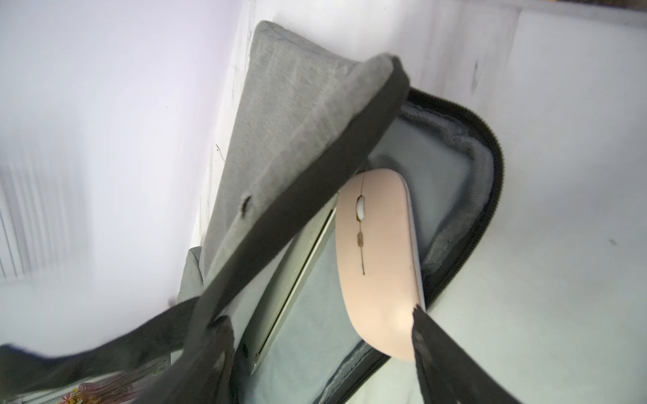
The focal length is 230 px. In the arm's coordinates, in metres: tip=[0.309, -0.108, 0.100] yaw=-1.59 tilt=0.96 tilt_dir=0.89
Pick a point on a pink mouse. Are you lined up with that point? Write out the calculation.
Pink mouse: pixel (380, 259)
Where the gripper would land, going straight down: (389, 299)
Offset right in the picture ≈ -0.005 m
Offset up in the picture ≈ 0.021 m
Picture right, in the arm's axes = (cos(yaw), sin(yaw)) = (cos(-1.59), sin(-1.59)) = (-0.019, -1.000)
Picture up, in the arm's axes = (-sin(yaw), cos(yaw)) = (1.000, -0.019)
Move = offset right × picture right + offset up × picture up = -0.005 × (-0.019, -1.000) + 0.021 × (1.000, -0.019) = (0.021, 0.005) m
Target = tip + move = (0.309, -0.108) + (0.021, 0.005) = (0.330, -0.103) m
Distance to move = √(0.021² + 0.005²) = 0.022 m
Lined up (within 0.02 m)? 0.022 ≥ 0.02, so no
